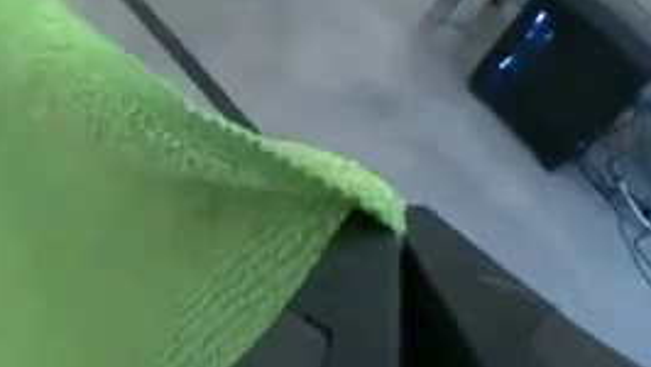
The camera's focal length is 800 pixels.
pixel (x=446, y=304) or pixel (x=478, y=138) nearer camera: pixel (x=446, y=304)
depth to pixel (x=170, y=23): 8 feet
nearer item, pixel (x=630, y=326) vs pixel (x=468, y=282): pixel (x=468, y=282)
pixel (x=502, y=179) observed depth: 9 feet
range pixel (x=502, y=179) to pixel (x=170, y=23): 4 feet
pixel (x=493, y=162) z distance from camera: 9 feet
